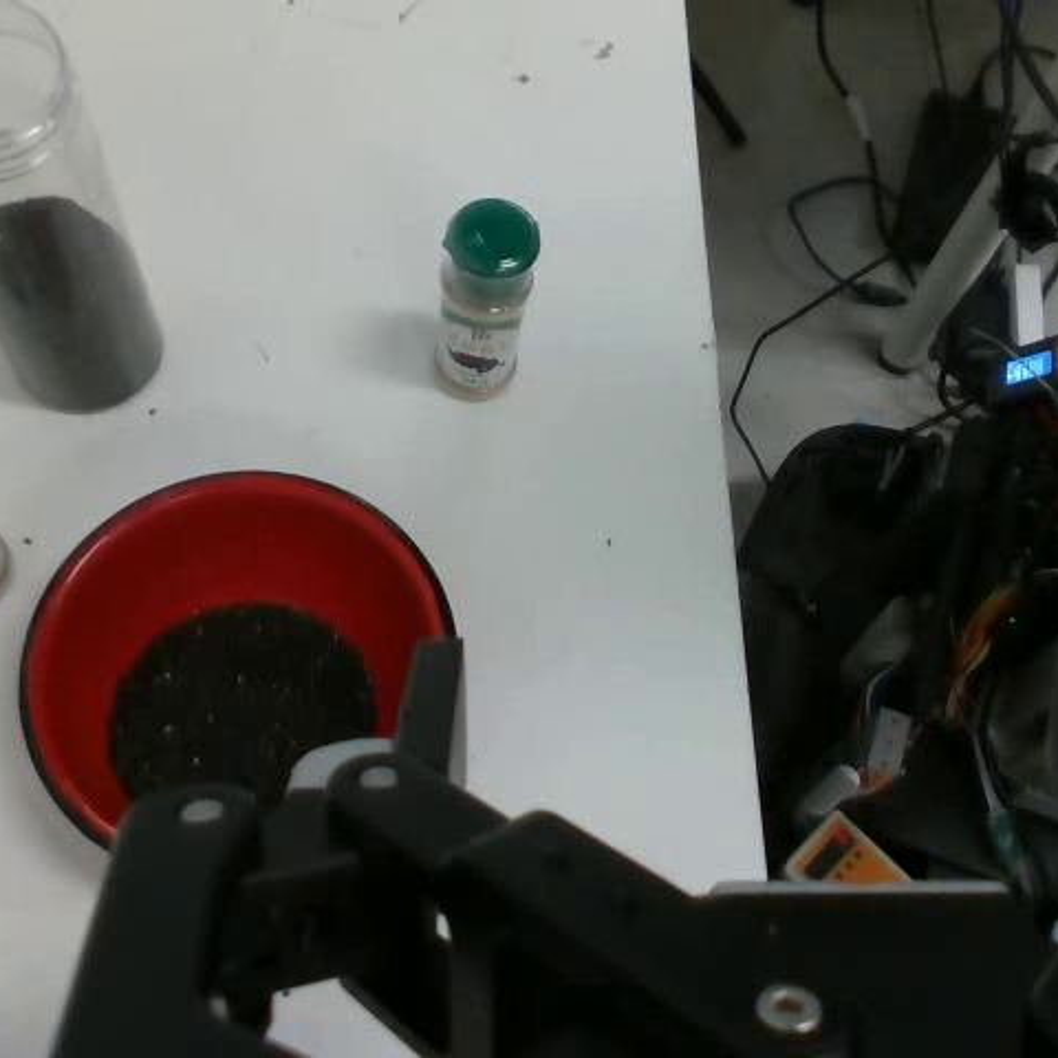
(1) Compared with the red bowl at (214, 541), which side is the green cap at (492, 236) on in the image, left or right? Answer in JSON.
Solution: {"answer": "right"}
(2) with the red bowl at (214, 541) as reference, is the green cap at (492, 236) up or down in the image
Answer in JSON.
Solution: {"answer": "up"}
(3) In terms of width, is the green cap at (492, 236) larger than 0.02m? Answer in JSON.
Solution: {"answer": true}
